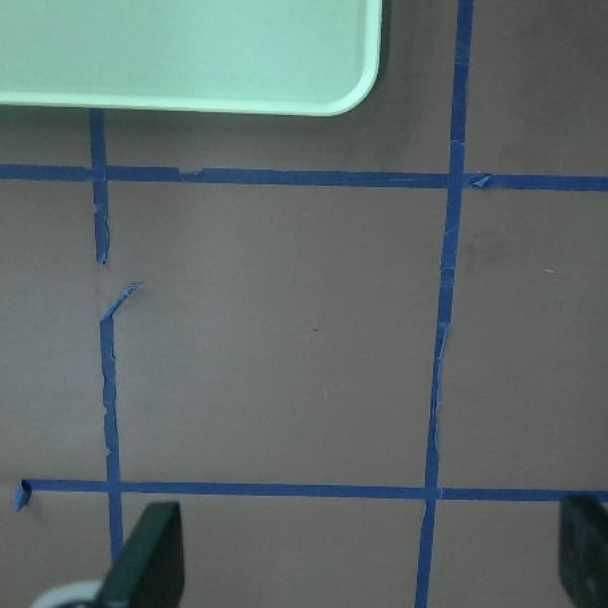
<question>Could you work out how far sideways the hand has to go to line up with the green tray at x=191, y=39, in mm? Leave out the unit. Positive means right.</question>
<answer>-98</answer>
<question>In the wrist camera image, does the gripper need to move up or down to point straight at the green tray?</question>
<answer>up</answer>
